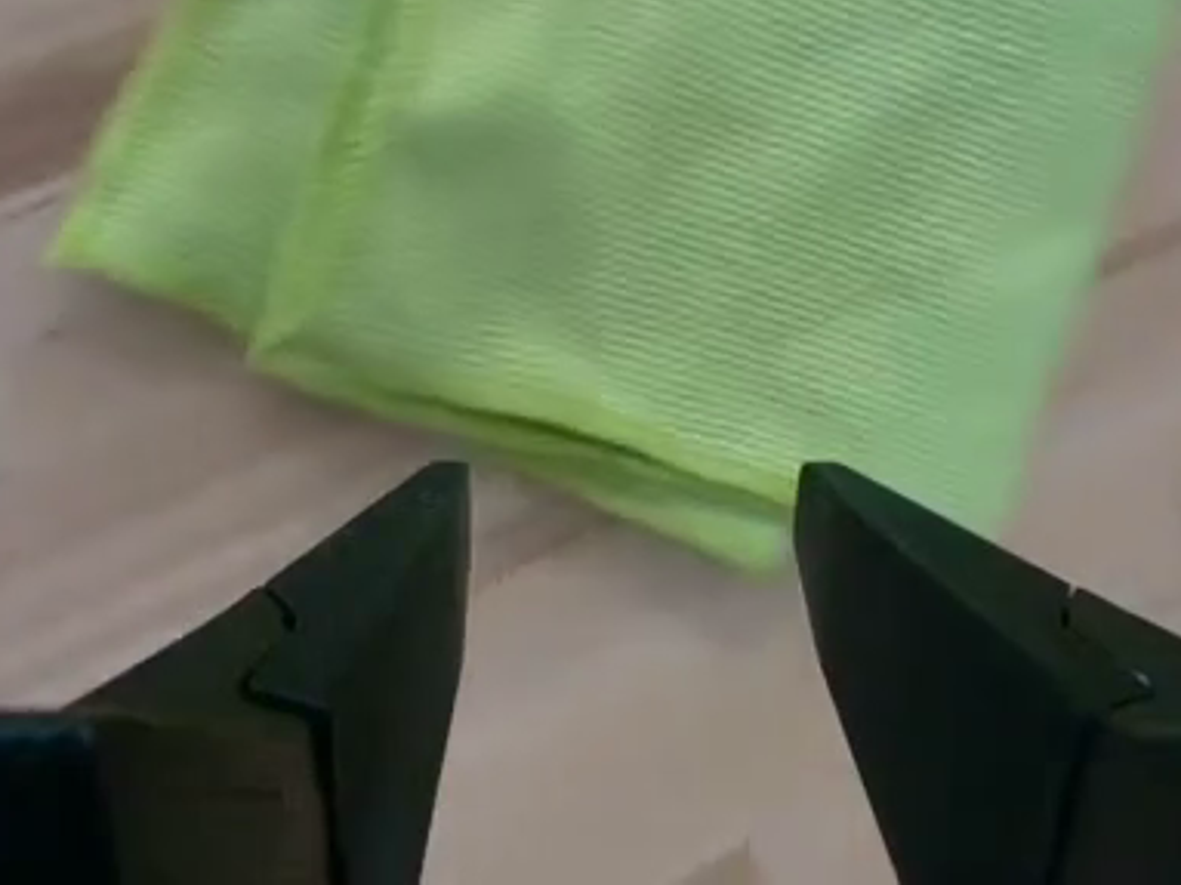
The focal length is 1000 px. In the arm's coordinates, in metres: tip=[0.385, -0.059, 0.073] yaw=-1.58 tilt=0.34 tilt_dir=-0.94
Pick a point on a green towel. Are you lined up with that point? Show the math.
Green towel: pixel (618, 134)
Going straight down, the gripper lands at: (511, 394)
Offset right in the image ≈ 0.024 m
Offset up in the image ≈ 0.046 m
Image right, in the arm's axes = (cos(yaw), sin(yaw)) = (cos(-1.58), sin(-1.58)) = (-0.009, -1.000)
Image up, in the arm's axes = (-sin(yaw), cos(yaw)) = (1.000, -0.009)
Move = offset right × image right + offset up × image up = 0.024 × (-0.009, -1.000) + 0.046 × (1.000, -0.009) = (0.046, -0.024) m
Target = tip + move = (0.385, -0.059) + (0.046, -0.024) = (0.431, -0.083) m
Length of the move = √(0.046² + (-0.024)²) = 0.052 m
Lined up (within 0.02 m)? 0.052 ≥ 0.02, so no
